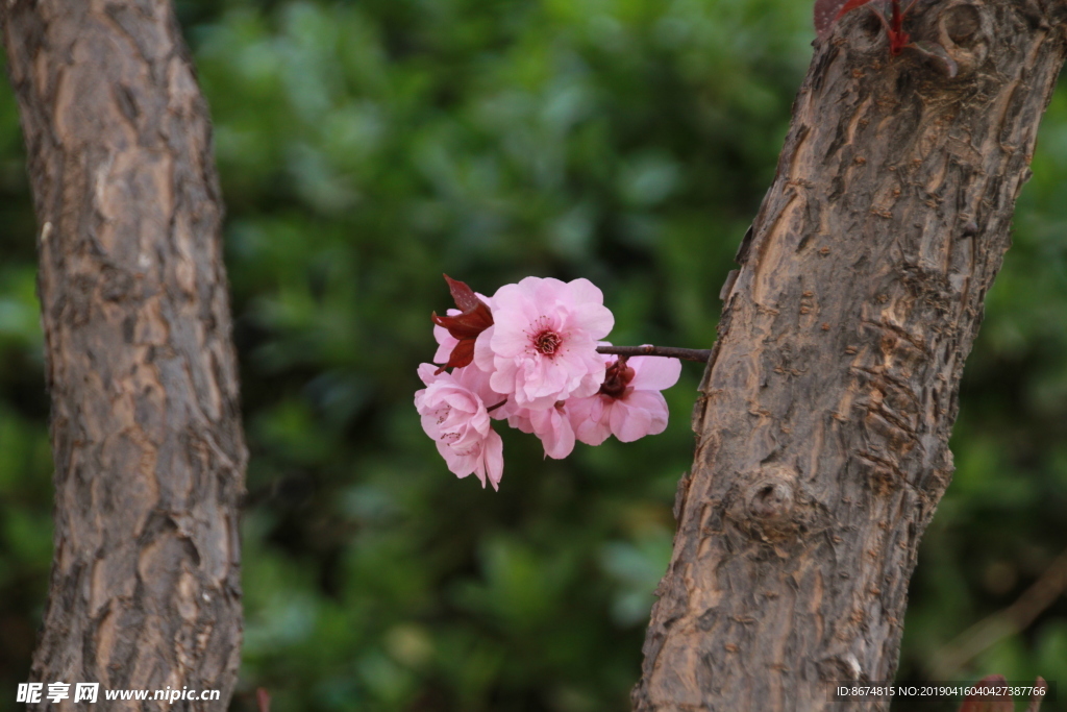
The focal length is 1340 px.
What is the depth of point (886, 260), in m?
0.348
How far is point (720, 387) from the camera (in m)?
0.359
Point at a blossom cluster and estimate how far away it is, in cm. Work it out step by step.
Position in the image: (535, 375)
Edges: (421, 378), (679, 369)
Size in pixels = √((679 - 421)² + (378 - 369)²) = 258 px
Physical size ≈ 7.2 cm
Distance = focal length × physical size / size in pixels = 1340 × 7.2 / 258 = 37.4 cm
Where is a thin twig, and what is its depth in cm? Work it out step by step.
Position in the image: (659, 351)
Edges: (596, 348), (711, 354)
Size in pixels = √((711 - 596)² + (354 - 348)²) = 115 px
Physical size ≈ 3.2 cm
Distance = focal length × physical size / size in pixels = 1340 × 3.2 / 115 = 37.3 cm
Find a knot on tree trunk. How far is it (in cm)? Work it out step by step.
Position in the image: (770, 504)
Edges: (742, 476), (800, 533)
Size in pixels = √((800 - 742)² + (533 - 476)²) = 81 px
Physical size ≈ 2.1 cm
Distance = focal length × physical size / size in pixels = 1340 × 2.1 / 81 = 34.7 cm
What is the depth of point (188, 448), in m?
0.448
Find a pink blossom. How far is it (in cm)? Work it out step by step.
Position in the image: (545, 341)
Edges: (500, 392), (592, 284)
Size in pixels = √((592 - 500)² + (392 - 284)²) = 142 px
Physical size ≈ 3.8 cm
Distance = focal length × physical size / size in pixels = 1340 × 3.8 / 142 = 35.9 cm
